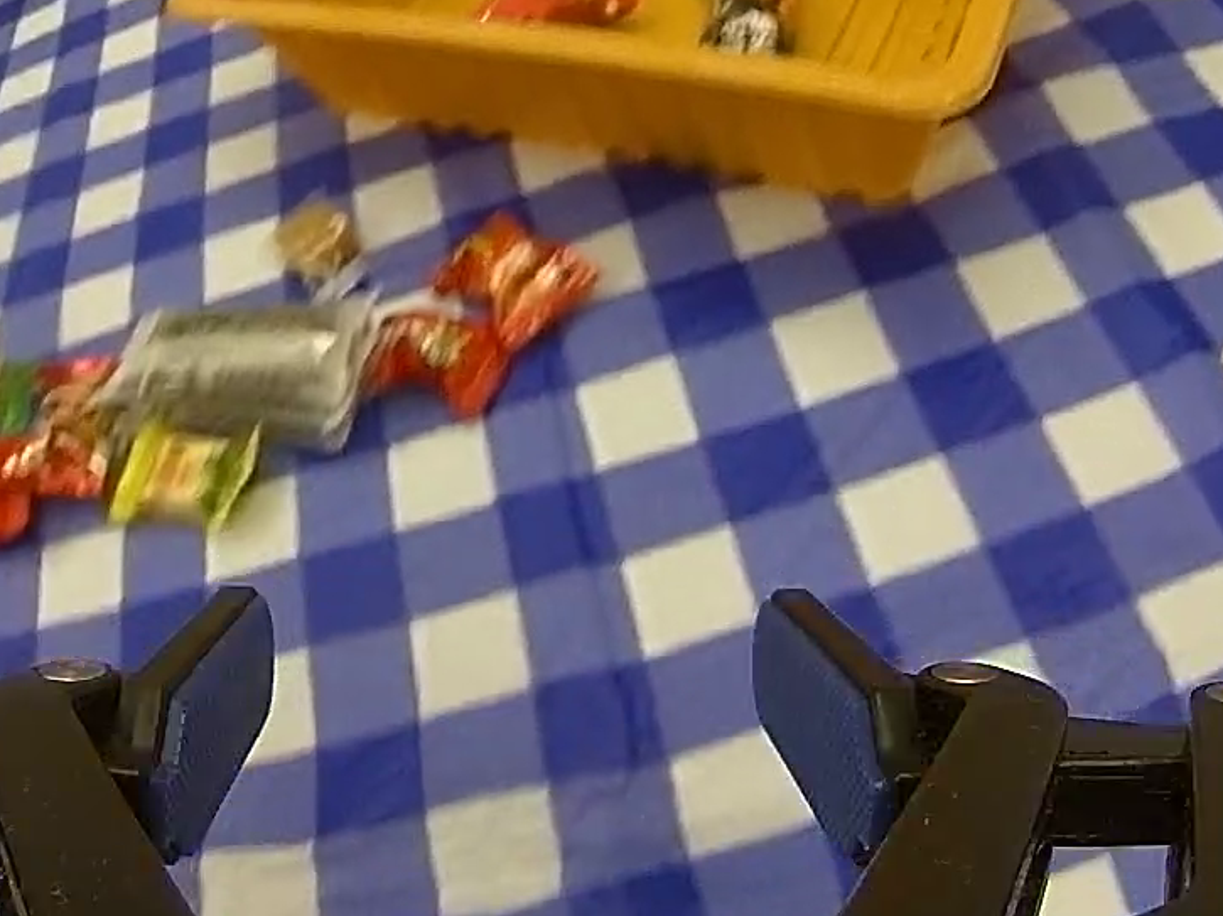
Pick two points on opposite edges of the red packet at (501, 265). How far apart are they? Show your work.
Real span ≈ 3.7 cm
Endpoints: (467, 237), (561, 317)
Span in the image = √((561 − 467)² + (317 − 237)²) = 123 px
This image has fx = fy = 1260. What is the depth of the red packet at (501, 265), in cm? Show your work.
Depth = focal length × real span ÷ span in the image = 1260 × 3.7 ÷ 123 = 37.9 cm
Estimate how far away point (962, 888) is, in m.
0.064
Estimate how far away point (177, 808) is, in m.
0.090
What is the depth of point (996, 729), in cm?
8.3
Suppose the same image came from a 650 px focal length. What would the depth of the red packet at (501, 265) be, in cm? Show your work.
Depth = focal length × real span ÷ span in the image = 650 × 3.7 ÷ 123 = 19.6 cm
